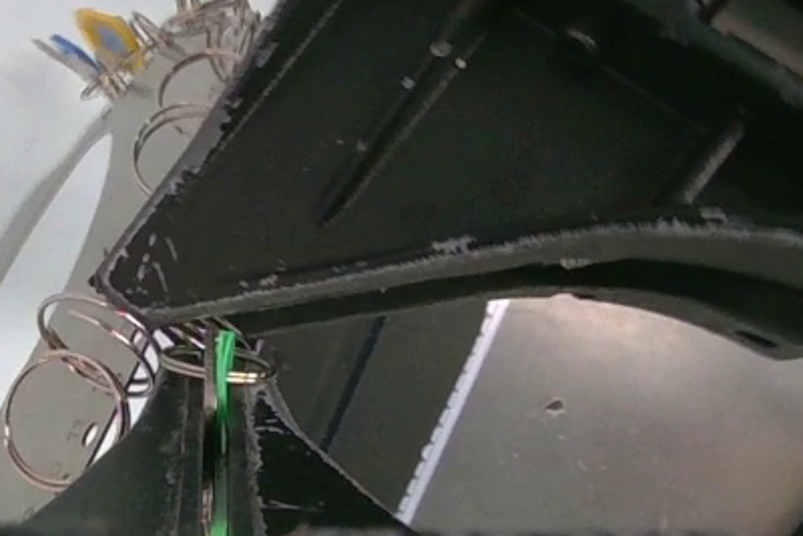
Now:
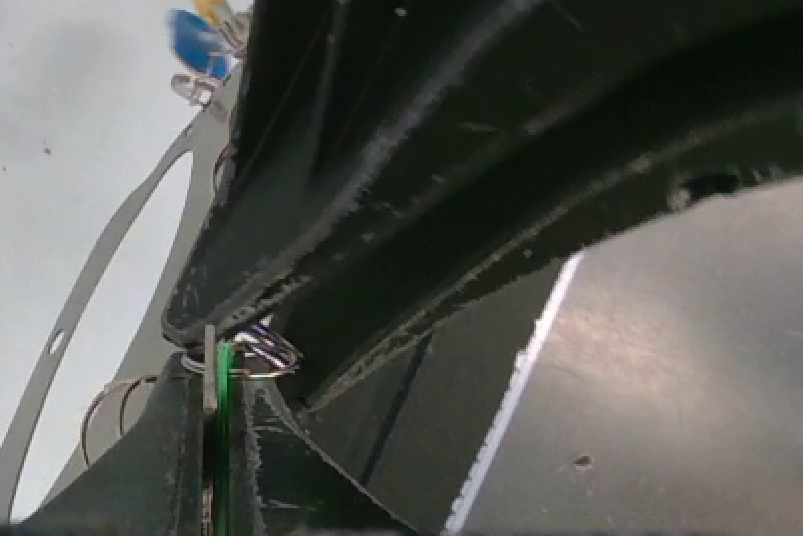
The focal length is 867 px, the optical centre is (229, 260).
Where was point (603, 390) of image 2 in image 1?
[575, 333]
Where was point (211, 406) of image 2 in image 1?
on the gripper
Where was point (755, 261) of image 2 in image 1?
hidden
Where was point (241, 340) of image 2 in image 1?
moved
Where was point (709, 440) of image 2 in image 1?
[681, 382]
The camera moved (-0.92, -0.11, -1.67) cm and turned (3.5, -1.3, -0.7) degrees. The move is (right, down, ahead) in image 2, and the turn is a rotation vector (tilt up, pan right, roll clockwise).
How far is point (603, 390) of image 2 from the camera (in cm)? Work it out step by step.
In image 1: (575, 333)
Lens distortion: small
Corrected for the turn = (575, 333) rotated by (-3.5, 1.3, 0.7) degrees = (599, 392)
Shift in x = 599 − 603 = -4 px, too small to triangulate
Depth ≈ 49.3 cm
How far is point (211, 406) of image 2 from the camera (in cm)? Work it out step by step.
In image 1: it moves with the camera, so can't triangulate
Depth ≈ 11.5 cm
